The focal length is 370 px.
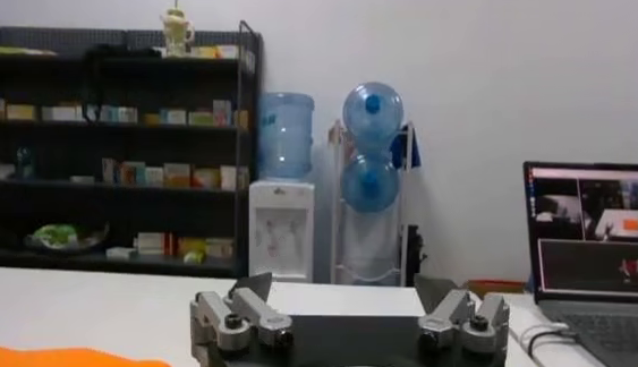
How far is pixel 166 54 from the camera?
1866 millimetres

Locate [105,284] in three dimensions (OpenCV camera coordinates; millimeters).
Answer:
(-367, 175, 637)

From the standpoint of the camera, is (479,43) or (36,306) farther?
(479,43)

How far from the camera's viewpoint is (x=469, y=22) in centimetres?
193.1

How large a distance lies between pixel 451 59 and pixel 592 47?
72.2cm

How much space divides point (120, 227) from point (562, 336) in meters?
2.207

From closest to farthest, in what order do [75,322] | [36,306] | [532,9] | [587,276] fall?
[75,322] < [36,306] < [587,276] < [532,9]

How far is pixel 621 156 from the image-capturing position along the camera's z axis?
1.977 metres

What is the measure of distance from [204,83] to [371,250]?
1.297 m

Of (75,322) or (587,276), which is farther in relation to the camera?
(587,276)

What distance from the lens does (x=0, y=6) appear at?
2.050 meters

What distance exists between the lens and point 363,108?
1605mm

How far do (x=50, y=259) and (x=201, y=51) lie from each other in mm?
1430

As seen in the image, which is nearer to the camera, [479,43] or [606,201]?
[606,201]

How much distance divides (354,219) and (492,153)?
2.734 ft

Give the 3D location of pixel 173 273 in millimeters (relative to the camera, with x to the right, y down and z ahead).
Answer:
(-805, 500, 2058)

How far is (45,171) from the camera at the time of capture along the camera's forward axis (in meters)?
2.131

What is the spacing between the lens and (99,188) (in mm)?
1942

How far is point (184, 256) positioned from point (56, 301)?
1482 mm

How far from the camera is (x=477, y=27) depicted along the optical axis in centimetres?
193.2

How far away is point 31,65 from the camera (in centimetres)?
196.9

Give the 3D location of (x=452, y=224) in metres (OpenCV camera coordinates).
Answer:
(0.750, 0.232, 2.067)

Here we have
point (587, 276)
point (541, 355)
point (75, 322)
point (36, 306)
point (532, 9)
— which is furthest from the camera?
point (532, 9)
